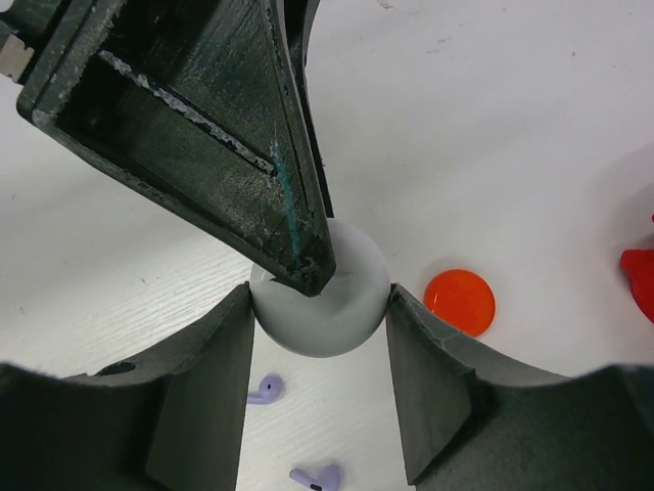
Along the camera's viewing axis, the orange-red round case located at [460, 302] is 27 centimeters out.
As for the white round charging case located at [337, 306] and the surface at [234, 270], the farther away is the surface at [234, 270].
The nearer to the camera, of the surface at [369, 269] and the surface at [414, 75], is the surface at [369, 269].
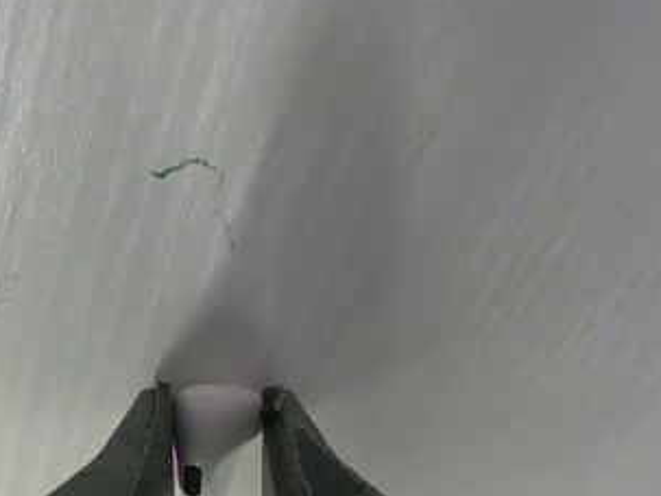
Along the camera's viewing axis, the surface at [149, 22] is 12 centimeters out.
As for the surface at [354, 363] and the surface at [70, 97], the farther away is the surface at [354, 363].
